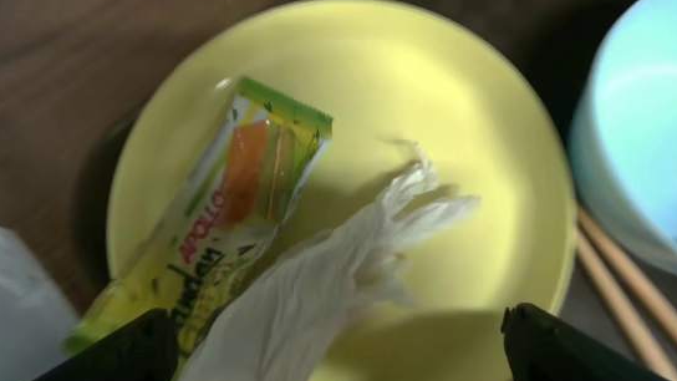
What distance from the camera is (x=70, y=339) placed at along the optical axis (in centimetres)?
13.4

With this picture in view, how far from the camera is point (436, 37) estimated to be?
0.589 ft

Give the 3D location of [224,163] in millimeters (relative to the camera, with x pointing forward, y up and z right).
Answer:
(179, 12, -50)

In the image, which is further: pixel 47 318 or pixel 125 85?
pixel 125 85

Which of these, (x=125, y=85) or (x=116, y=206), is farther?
(x=125, y=85)

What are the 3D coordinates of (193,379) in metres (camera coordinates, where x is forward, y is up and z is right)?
(0.129, -0.060, -0.046)

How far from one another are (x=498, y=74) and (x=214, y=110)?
12.9 cm

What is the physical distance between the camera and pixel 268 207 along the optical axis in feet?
0.577

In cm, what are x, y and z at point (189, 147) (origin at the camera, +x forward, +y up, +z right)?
(18.6, 2.0, -6.9)

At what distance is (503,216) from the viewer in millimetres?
171

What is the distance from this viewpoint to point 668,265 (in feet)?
0.471

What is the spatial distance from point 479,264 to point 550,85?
0.305ft

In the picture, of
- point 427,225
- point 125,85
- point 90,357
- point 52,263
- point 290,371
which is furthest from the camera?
point 125,85

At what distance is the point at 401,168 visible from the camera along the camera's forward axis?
0.602 feet

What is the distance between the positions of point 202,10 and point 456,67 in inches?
5.58

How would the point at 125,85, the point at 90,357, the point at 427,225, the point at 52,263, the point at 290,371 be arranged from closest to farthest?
the point at 90,357 < the point at 290,371 < the point at 427,225 < the point at 52,263 < the point at 125,85

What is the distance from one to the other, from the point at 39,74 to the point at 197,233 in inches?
5.71

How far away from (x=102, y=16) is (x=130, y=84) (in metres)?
0.051

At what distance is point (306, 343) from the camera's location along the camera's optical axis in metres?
0.142

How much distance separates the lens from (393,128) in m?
0.188

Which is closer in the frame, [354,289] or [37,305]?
[354,289]

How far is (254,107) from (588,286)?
0.163 m

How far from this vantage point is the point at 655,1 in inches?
5.73
